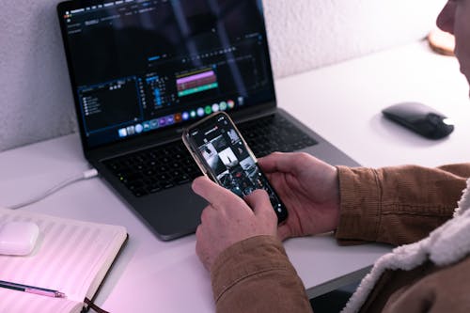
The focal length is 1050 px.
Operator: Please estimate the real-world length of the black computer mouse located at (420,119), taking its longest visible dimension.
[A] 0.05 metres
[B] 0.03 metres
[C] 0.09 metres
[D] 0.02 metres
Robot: [C]
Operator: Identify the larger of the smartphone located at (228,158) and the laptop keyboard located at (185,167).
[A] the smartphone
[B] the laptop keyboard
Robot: [B]
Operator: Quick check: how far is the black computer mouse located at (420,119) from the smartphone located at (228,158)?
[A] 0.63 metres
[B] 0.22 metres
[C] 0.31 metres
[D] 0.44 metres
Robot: [C]
